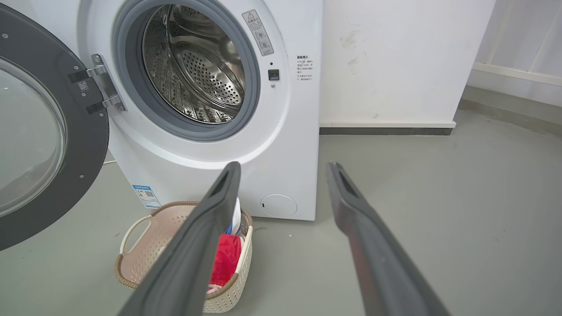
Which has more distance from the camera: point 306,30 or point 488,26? Point 488,26.
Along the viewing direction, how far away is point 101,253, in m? 0.682 meters.
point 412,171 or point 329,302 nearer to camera Point 329,302.
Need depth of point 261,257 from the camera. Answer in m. 0.639 meters.
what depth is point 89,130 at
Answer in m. 0.491 meters.
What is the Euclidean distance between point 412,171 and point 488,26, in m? 1.038 meters.
